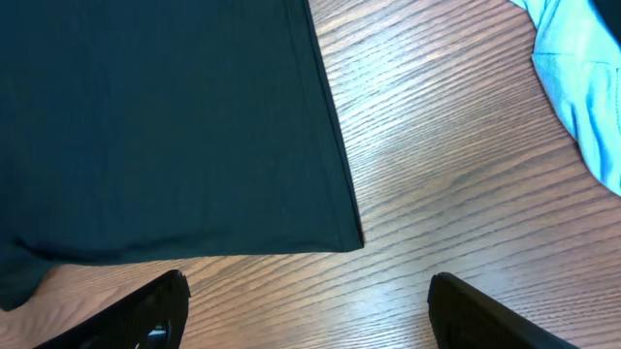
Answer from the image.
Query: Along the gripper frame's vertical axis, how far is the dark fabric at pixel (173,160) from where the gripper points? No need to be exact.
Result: Move the gripper 6 cm down.
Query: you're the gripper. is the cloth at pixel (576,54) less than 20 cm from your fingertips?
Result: no
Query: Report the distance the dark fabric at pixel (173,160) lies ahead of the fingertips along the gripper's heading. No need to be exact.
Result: Roughly 24 cm.
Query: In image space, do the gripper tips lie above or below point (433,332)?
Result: In the picture, the gripper tips are above point (433,332).
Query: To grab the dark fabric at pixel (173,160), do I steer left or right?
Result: Should be left.
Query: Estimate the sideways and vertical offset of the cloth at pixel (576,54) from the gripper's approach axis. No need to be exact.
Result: Shift 18 cm right and 6 cm up.
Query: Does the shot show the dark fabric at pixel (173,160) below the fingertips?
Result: No.
